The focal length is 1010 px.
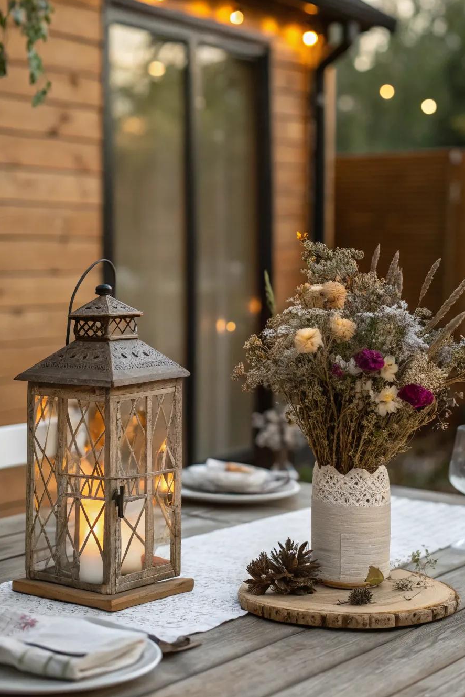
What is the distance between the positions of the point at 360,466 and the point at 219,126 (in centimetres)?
337

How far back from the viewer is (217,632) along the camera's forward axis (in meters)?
1.40

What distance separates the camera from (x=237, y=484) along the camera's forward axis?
2.24 metres

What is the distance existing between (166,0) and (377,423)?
122 inches

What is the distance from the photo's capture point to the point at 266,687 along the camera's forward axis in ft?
3.99

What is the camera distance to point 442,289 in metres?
6.62

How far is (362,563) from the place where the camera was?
153cm

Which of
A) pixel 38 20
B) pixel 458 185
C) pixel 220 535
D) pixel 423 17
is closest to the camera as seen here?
pixel 220 535

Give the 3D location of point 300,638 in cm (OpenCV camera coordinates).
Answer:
(9, 40, 139)

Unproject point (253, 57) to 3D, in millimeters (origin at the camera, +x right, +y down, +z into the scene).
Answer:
(100, -1363, 4707)

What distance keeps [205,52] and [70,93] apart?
1.00m

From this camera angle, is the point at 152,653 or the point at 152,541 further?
the point at 152,541

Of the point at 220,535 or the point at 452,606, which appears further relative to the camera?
the point at 220,535

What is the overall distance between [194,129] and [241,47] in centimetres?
49

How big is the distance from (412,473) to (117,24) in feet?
10.4

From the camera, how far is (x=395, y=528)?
2.00 metres

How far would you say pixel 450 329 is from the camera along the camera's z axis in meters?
1.53

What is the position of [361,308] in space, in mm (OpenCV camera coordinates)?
(193, -60, 1508)

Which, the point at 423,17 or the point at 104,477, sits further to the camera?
the point at 423,17

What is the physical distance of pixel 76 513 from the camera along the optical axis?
147cm

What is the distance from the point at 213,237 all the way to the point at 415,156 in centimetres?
251

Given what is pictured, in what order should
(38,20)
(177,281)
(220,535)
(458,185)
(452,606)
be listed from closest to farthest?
(452,606), (220,535), (38,20), (177,281), (458,185)

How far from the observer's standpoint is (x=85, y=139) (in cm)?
379
